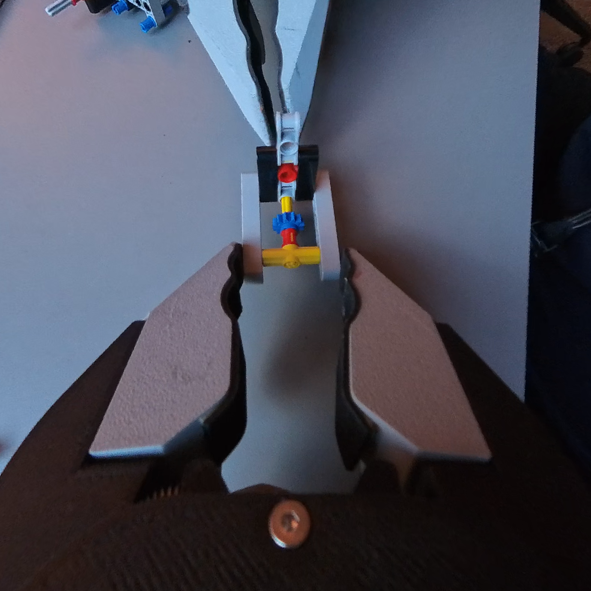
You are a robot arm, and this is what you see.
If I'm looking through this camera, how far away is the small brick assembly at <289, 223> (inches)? 5.7 inches
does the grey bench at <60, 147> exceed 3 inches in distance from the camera Yes
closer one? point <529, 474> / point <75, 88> Point <529, 474>
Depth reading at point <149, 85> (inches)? 7.8 inches
